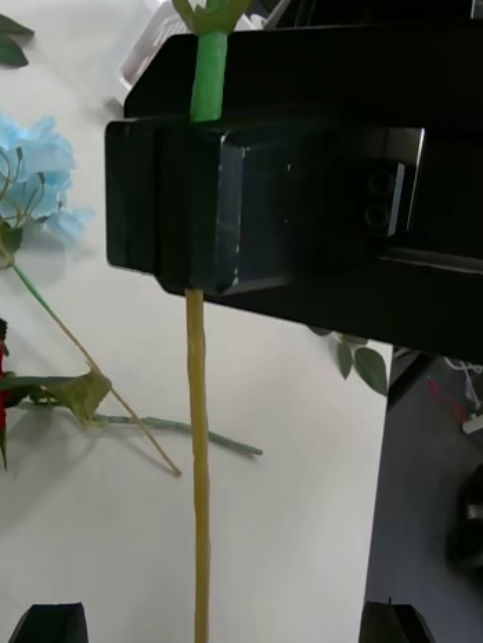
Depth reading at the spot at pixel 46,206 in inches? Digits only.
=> 16.3
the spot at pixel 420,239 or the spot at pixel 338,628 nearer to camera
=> spot at pixel 420,239
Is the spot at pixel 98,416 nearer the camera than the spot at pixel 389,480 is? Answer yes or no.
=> yes
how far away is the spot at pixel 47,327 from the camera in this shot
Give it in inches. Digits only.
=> 15.7
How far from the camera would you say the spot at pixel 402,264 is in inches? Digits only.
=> 4.4
